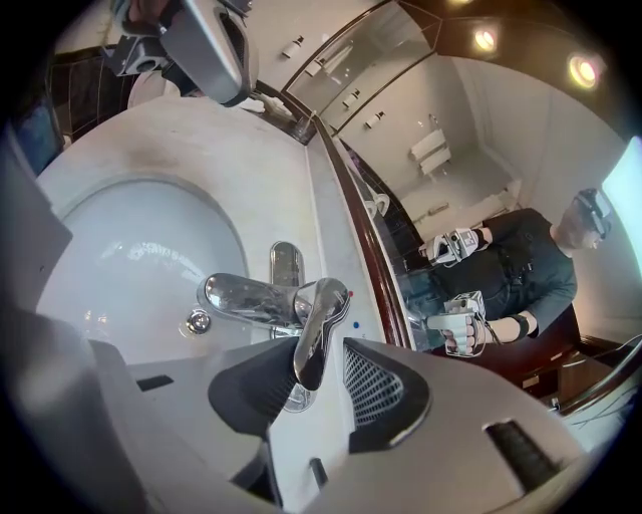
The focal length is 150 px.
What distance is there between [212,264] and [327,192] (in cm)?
32.4

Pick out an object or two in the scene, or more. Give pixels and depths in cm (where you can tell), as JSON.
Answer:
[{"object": "spout", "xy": [247, 298], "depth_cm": 11.3}, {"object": "drain", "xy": [198, 321], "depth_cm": 25.2}, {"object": "chrome lever", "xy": [316, 325]}]

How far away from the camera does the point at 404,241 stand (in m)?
1.662

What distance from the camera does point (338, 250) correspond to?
1.011 feet

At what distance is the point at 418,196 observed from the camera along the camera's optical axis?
4.975 feet

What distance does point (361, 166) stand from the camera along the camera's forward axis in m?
1.282

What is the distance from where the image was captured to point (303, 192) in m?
0.422

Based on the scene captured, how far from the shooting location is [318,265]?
322 mm

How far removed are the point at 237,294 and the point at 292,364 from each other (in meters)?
0.065

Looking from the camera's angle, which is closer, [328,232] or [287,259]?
[287,259]

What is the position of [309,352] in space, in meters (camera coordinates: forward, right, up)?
(0.094, -0.009, -0.064)

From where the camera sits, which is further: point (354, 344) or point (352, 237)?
point (352, 237)

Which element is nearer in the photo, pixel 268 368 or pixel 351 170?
pixel 268 368

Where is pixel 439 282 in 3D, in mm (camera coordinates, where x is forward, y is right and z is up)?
(599, 546, -108)

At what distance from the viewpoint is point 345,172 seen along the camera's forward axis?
35.4cm

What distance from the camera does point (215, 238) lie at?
24.1cm

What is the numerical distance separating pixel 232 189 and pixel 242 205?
45 millimetres

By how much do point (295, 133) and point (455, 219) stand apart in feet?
5.321
